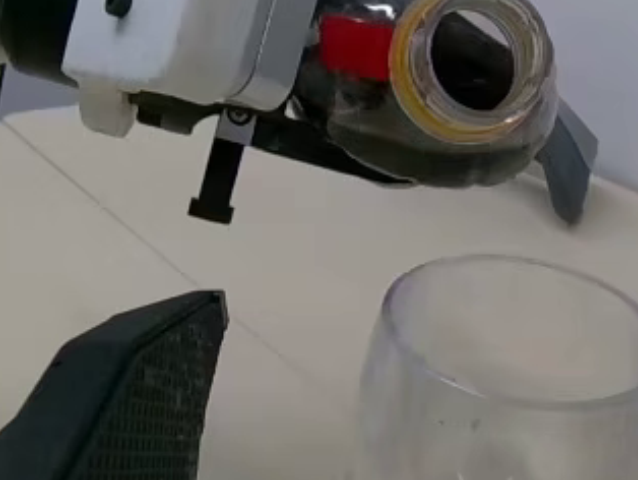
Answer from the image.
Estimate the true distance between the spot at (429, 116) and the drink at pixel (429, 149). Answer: 11mm
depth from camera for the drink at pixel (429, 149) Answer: 163mm
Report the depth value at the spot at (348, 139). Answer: 174mm
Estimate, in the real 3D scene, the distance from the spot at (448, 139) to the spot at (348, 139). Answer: 26mm
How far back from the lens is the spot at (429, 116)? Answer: 154mm
